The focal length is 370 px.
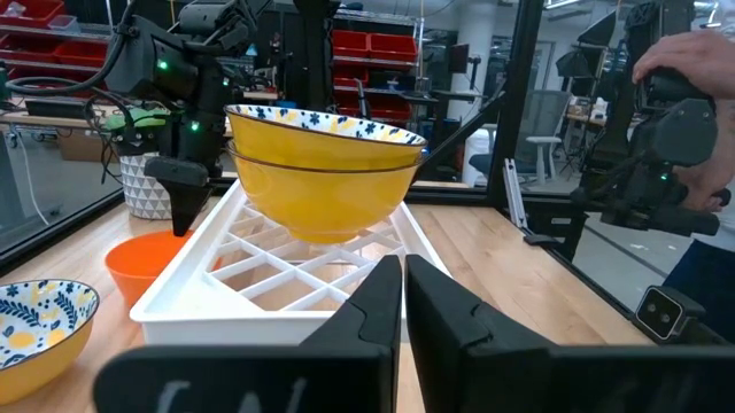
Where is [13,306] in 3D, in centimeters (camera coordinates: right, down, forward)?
(-30.8, 8.3, 31.7)

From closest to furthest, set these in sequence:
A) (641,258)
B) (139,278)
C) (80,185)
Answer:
(139,278)
(641,258)
(80,185)

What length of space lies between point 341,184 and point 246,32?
0.331 metres

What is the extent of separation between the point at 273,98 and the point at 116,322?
4.444m

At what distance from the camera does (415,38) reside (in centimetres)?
457.6

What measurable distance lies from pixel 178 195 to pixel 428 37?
462.9 cm

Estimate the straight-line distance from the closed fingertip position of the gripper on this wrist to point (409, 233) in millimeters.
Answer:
146

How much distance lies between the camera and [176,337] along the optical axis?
14.9cm

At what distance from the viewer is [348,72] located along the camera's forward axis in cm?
467.0

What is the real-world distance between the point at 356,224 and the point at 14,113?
2481 mm

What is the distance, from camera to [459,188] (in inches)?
33.24

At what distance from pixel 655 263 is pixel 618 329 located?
2.724m

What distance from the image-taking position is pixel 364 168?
0.190m

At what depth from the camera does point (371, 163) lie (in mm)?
190

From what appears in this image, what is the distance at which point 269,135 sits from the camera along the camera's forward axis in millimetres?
182

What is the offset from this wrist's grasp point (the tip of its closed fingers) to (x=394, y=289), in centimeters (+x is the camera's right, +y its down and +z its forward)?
(-0.5, -0.2, -2.9)

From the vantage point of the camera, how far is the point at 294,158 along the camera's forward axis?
0.602 feet

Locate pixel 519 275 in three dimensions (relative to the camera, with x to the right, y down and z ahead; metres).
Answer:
(0.209, 0.092, 0.520)

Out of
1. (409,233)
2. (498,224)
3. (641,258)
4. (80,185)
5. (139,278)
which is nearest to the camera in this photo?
(409,233)

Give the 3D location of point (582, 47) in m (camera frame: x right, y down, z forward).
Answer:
(2.111, -1.622, 3.664)

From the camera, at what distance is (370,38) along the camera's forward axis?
4563 mm

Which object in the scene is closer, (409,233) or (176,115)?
(409,233)

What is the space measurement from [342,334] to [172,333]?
0.118 m

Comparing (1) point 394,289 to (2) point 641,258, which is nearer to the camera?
(1) point 394,289

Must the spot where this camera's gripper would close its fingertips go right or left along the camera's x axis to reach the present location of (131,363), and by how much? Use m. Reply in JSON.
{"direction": "left", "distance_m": 0.032}

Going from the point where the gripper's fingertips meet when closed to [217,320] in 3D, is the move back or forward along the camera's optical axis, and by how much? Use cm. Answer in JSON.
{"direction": "forward", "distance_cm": 4.0}

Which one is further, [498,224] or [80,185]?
[80,185]
